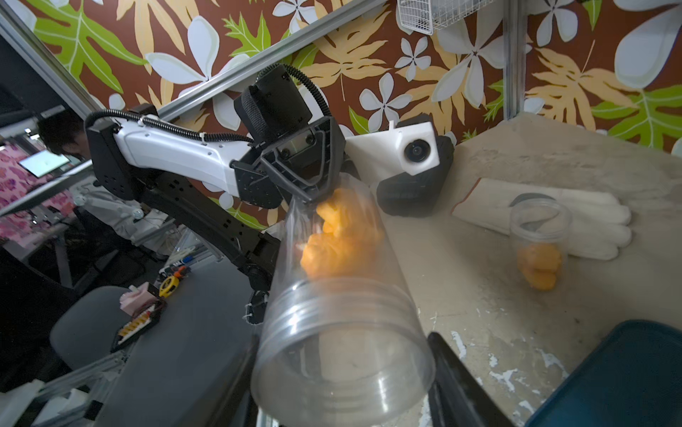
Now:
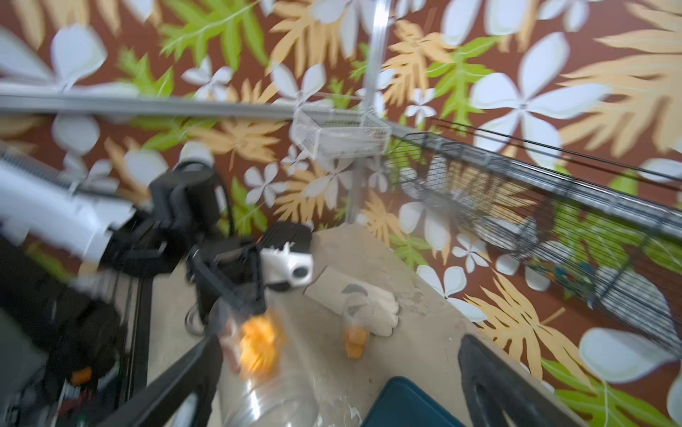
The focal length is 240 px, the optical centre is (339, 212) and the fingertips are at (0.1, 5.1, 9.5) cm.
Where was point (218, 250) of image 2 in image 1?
[287, 139]
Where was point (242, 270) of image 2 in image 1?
[313, 158]
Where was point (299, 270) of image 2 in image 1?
[414, 149]
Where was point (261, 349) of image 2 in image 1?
[327, 243]
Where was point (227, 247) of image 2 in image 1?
[298, 134]
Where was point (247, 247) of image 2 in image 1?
[315, 124]
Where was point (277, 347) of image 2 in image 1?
[357, 243]
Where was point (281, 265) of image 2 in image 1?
[385, 150]
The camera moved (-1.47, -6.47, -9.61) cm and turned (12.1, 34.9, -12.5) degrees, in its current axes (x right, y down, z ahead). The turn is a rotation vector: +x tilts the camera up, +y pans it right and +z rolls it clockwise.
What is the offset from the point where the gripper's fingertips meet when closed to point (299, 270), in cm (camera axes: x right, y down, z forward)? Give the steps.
Same point in image 1: (414, 149)
Lens distortion: small, but non-square pixels can throw off triangulation
Estimated depth ≈ 32.3 cm
Right of the camera ≈ -5.3 cm
Down from the camera ≈ 7.3 cm
From the fingertips = (right, down, depth) − fingertips = (-5.3, 7.3, 32.3) − (0.1, 5.1, 9.5) = (-5.4, 2.2, 22.8) cm
Between the fingers? no
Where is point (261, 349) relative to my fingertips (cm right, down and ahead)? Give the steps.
Same point in image 1: (327, 243)
Lens distortion: small
With the camera's turn undone = (327, 243) rotated by (-12.1, -34.9, 12.5) degrees = (130, 290)
Parallax in x = 130 − 261 = -131 px
Pixels from centre = 130 − 339 = -209 px
Depth = (focal length × move right − pixels from centre × move ahead) ÷ parallax = (240 × (-1.47) − (-209) × (-9.61)) ÷ (-131) = (-352.8 − 2008.49) ÷ (-131) = -2361.29 ÷ (-131) = 18.0 cm
Right of the camera ≈ -5.8 cm
Down from the camera ≈ 9.6 cm
From the fingertips = (right, down, depth) − fingertips = (-5.8, 9.6, 18.0) − (0.1, 5.1, 9.5) = (-5.9, 4.5, 8.5) cm
Between the fingers? no
